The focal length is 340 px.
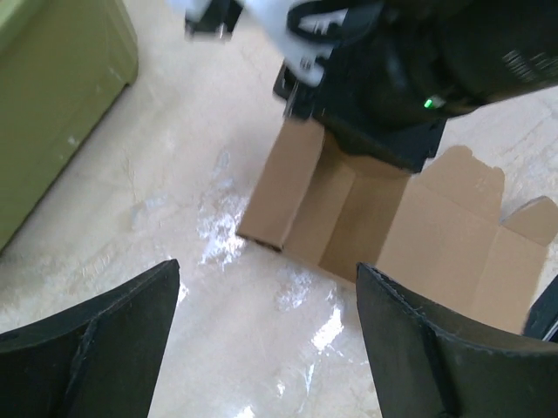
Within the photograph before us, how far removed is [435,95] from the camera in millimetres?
135

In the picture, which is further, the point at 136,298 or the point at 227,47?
the point at 227,47

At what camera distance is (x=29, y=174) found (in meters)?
0.27

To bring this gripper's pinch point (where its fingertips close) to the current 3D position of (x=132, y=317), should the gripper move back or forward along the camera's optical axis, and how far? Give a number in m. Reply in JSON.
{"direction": "back", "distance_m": 0.048}

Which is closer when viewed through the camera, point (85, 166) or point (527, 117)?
point (85, 166)

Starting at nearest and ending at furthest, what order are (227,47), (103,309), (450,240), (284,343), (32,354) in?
(32,354) < (103,309) < (450,240) < (284,343) < (227,47)

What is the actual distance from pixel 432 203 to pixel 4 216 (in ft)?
1.17

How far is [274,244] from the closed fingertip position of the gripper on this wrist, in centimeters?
7.8

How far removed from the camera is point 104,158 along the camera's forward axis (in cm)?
33.7

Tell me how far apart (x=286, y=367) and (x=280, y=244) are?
158mm

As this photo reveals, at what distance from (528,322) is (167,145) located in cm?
41.1

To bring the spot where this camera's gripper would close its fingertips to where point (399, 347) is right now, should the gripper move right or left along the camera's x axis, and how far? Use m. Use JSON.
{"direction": "right", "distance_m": 0.040}

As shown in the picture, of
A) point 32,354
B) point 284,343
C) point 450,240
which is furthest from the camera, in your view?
point 284,343

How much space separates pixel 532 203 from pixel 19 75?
0.41 metres

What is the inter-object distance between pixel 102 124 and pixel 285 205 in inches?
9.20

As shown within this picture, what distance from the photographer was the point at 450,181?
29.8 cm

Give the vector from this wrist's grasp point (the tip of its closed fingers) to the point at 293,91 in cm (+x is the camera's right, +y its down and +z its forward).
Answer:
(1.2, -8.3, 1.8)

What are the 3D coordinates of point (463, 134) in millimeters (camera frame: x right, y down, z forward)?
(197, -85, 371)

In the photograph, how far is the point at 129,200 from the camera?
333 mm

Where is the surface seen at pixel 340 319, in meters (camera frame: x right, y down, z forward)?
(0.054, 0.104, 0.330)

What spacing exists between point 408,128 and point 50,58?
23.8cm

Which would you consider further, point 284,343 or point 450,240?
point 284,343

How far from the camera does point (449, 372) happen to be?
0.213ft

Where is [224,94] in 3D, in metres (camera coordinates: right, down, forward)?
(-0.063, -0.124, 0.358)

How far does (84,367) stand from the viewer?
7.6cm

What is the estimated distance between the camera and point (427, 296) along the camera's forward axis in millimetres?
292

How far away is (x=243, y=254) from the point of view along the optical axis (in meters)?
0.33
